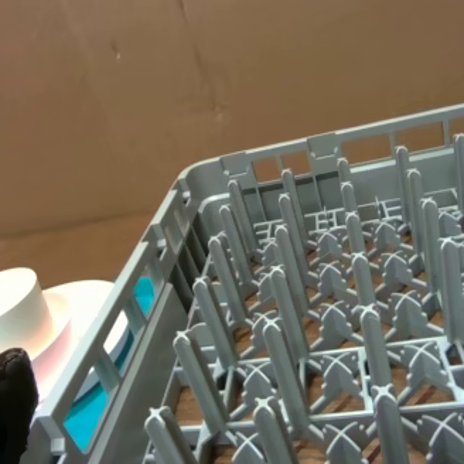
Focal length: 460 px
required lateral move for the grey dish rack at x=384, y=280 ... Right.
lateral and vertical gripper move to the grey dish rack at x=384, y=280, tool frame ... Right by 105 millimetres; down by 137 millimetres.
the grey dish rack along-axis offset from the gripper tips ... 243 millimetres.
